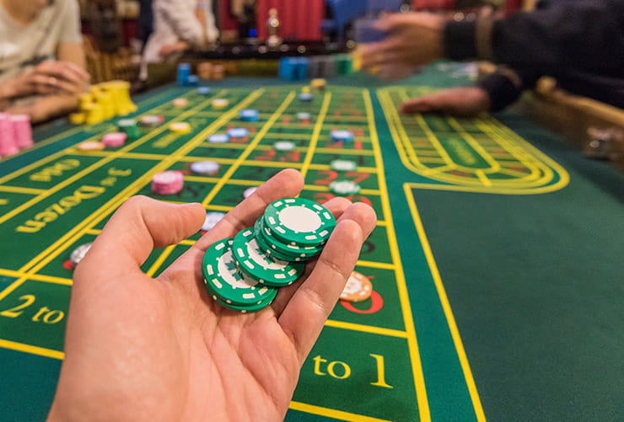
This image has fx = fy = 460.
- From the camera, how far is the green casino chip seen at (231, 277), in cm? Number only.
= 24.0
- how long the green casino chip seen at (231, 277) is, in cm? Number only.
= 3.8
